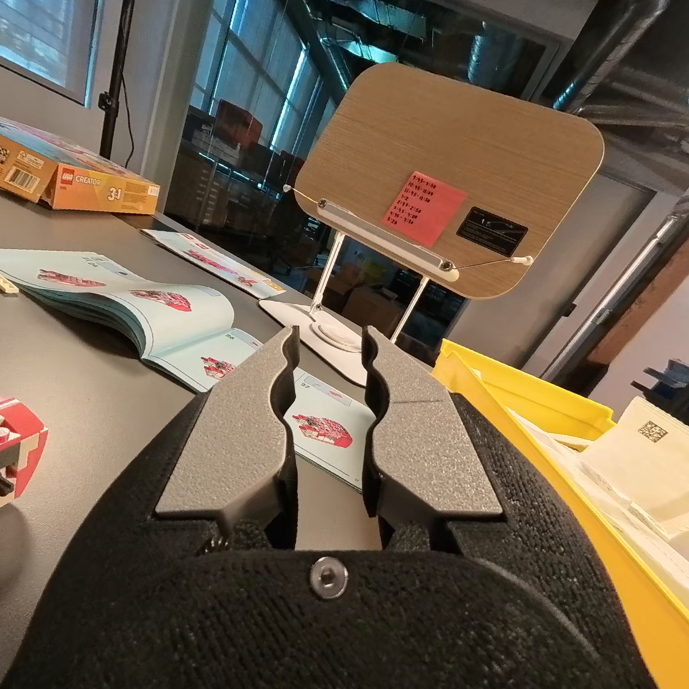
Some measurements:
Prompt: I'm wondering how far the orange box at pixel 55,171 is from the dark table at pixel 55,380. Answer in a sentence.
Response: From the dark table at pixel 55,380 to the orange box at pixel 55,171 it is 37.8 cm.

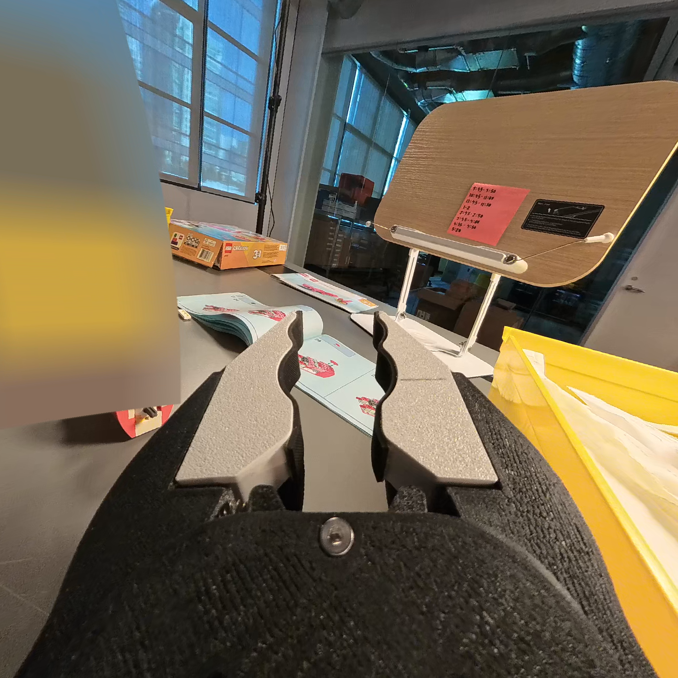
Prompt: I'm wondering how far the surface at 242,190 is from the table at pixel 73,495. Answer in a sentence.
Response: From the table at pixel 73,495 to the surface at 242,190 it is 394.3 cm.

